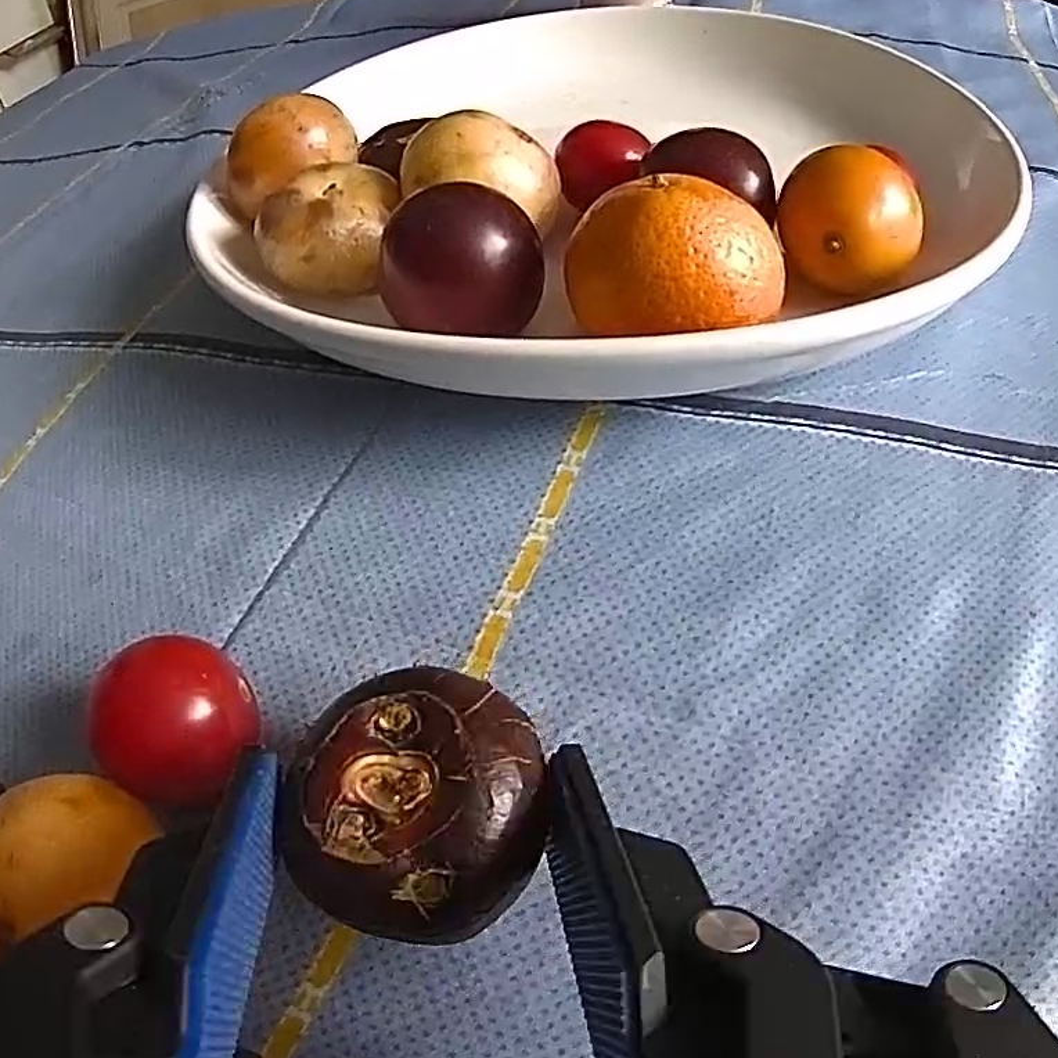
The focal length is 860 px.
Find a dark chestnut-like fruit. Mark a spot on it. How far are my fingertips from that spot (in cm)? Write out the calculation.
Where the fingertips would meet: pixel (422, 790), depth ~ 12.9 cm
Dark chestnut-like fruit: pixel (417, 823), depth ~ 10.8 cm
Forward = object depth - fingertip depth = 10.8 - 12.9 = -2.1 cm
Right of the fingertips ~ -0.1 cm
Down from the fingertips ~ -0.1 cm
Straight-line distance = sqrt(forward**2 + right**2 + down**2) = sqrt((-2.1)**2 + (-0.1)**2 + (-0.1)**2) = 2.1 cm
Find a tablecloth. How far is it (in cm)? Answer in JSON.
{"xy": [893, 608], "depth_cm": 14.5}
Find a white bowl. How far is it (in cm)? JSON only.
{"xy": [983, 259], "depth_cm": 14.9}
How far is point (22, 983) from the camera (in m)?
0.068
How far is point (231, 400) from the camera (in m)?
0.229
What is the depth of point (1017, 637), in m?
0.133
